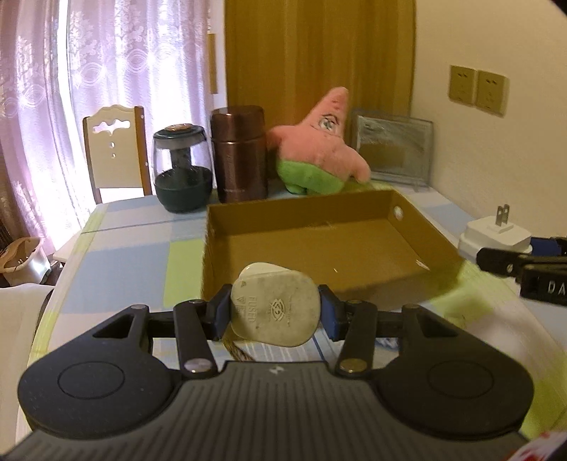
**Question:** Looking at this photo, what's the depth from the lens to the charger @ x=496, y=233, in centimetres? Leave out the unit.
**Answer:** 16.1

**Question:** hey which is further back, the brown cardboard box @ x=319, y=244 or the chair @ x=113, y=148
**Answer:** chair

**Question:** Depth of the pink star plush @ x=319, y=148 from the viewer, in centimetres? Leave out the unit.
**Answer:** 50.2

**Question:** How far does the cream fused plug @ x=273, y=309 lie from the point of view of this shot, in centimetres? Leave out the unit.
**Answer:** 13.3

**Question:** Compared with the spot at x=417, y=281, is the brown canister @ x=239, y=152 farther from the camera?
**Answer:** Yes.

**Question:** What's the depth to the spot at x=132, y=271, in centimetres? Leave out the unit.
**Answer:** 36.7

